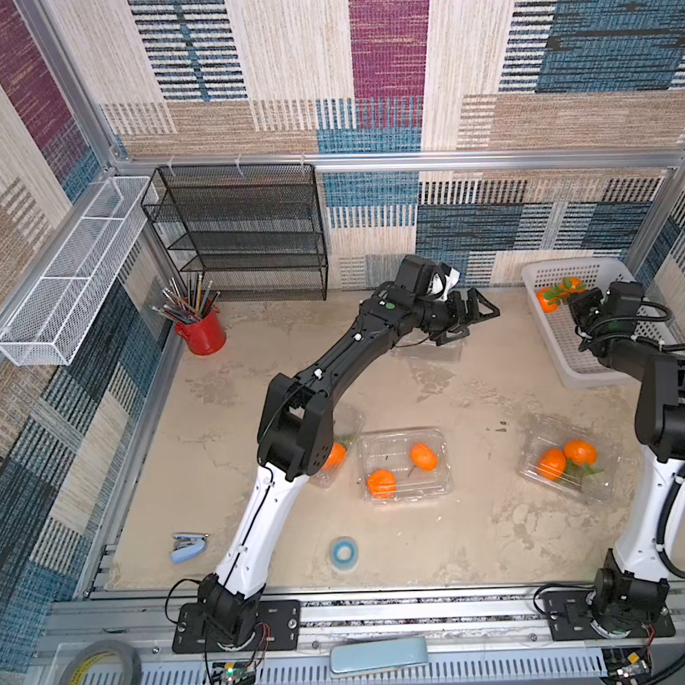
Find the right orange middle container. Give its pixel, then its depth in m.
(421, 453), 0.888 m
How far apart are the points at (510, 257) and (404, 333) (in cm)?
57.0
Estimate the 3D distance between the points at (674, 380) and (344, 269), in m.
0.815
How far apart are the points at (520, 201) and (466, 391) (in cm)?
46.2
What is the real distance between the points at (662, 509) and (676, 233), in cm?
68.3
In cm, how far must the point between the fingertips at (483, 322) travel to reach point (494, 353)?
17.9
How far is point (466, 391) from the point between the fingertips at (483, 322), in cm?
19.5
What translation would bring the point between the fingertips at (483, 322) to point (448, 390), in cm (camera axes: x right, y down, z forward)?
-5.1, 14.9, 12.4
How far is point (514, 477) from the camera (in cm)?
90.6
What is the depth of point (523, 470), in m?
0.859
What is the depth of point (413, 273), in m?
0.771
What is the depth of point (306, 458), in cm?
61.5
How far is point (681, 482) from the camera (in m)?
0.592
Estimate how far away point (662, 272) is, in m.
1.088
